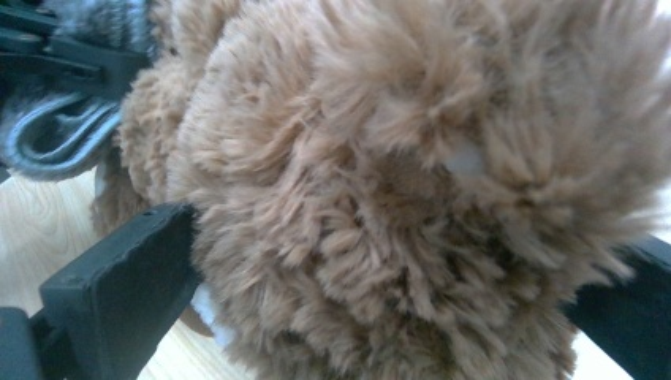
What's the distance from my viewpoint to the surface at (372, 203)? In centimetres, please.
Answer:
6 centimetres.
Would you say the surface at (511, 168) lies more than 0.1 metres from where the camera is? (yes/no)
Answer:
No.
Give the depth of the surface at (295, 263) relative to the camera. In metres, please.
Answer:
0.07 metres.
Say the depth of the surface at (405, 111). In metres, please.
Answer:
0.06 metres.
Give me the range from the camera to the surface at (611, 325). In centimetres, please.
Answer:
7 centimetres.
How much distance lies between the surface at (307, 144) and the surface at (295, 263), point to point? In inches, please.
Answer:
1 inch.
